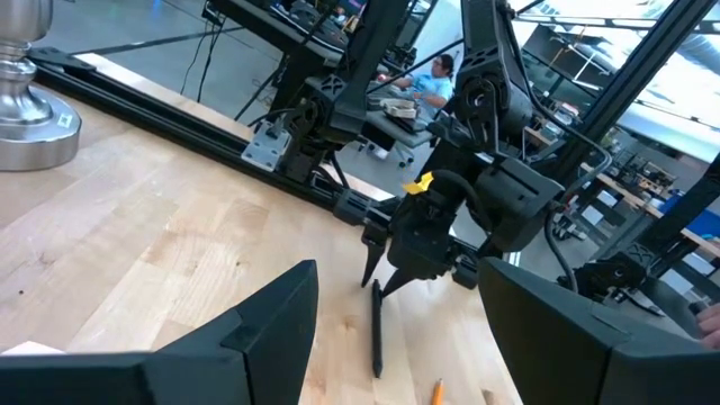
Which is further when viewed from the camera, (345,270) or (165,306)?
(345,270)

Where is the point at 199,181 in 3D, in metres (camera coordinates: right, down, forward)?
(-0.206, -0.031, 0.459)

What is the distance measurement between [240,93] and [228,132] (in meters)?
2.964

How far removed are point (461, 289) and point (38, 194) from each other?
1.736ft

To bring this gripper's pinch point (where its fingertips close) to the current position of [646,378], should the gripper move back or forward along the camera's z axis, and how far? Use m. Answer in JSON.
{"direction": "back", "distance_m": 0.059}

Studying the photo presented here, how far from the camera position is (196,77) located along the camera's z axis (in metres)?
3.069

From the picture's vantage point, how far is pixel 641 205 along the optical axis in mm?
3291

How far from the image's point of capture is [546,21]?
438.8cm

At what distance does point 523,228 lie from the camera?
31.1 centimetres

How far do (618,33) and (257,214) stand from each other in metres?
5.102

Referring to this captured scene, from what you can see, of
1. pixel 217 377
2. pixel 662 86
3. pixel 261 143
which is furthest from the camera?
pixel 662 86

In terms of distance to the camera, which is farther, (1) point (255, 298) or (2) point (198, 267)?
(2) point (198, 267)

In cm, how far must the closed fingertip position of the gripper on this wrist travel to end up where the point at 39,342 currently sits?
25.7

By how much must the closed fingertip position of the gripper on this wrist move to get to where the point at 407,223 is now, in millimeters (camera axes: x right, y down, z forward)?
(35, -2, 256)

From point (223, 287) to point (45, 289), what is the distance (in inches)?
5.03

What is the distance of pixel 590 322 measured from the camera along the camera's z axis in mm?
65

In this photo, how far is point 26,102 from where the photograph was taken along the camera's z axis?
1.131 feet

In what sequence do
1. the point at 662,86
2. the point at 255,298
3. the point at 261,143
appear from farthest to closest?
the point at 662,86 > the point at 261,143 > the point at 255,298

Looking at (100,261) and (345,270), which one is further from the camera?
(345,270)

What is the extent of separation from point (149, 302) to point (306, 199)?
0.950 feet

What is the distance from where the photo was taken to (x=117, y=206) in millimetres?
357

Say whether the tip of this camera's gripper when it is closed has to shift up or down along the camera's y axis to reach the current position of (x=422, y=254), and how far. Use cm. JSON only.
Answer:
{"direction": "down", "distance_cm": 2.6}

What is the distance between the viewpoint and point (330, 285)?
42.0 cm

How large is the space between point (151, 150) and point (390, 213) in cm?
31.7

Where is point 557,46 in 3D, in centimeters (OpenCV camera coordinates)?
(239.8, -196.7, 445.0)

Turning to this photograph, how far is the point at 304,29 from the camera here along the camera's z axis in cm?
101.0

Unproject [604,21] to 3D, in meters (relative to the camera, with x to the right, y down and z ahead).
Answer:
(2.715, -2.070, 4.045)
